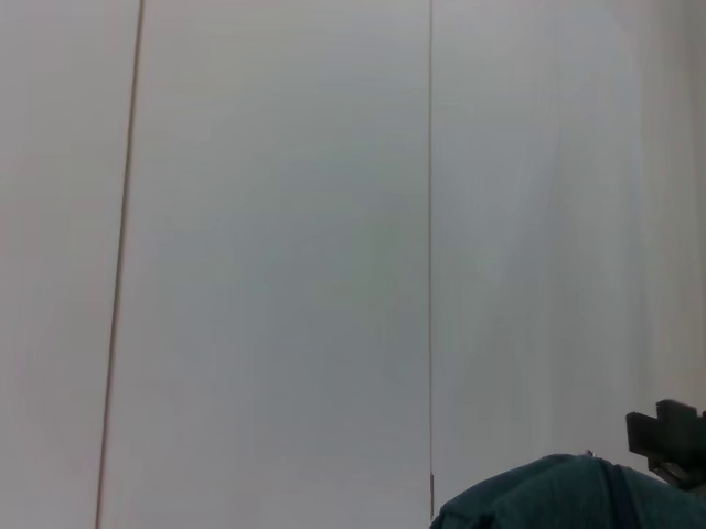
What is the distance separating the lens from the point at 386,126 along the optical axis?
0.712m

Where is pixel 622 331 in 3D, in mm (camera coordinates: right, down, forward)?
(460, 106, 1126)

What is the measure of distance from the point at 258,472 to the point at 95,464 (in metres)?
0.137

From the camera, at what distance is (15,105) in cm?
43.0

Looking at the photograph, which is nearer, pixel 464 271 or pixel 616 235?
pixel 464 271

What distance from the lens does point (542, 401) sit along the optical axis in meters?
0.891

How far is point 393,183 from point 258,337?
0.248 m

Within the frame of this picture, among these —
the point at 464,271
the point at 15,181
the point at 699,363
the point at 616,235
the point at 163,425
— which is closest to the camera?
the point at 15,181

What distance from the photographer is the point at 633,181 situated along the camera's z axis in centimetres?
124.8

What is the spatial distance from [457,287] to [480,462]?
0.201 metres

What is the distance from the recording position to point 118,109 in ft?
1.579

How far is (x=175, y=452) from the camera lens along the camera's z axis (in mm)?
483

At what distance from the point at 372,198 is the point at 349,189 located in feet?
0.113

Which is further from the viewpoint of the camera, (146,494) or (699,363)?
(699,363)

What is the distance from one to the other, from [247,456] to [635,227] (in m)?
0.950

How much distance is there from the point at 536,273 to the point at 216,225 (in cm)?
53.5

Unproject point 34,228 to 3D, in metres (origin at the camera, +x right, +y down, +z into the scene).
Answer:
(-0.196, -0.025, 0.428)

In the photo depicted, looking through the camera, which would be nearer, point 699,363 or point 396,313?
point 396,313

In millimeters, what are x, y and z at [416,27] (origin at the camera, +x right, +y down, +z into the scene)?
(81, -277, 776)

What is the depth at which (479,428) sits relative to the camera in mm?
774

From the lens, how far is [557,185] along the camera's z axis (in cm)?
100.5

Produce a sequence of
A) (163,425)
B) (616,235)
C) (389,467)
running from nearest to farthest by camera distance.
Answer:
(163,425)
(389,467)
(616,235)

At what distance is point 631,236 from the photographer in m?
1.205
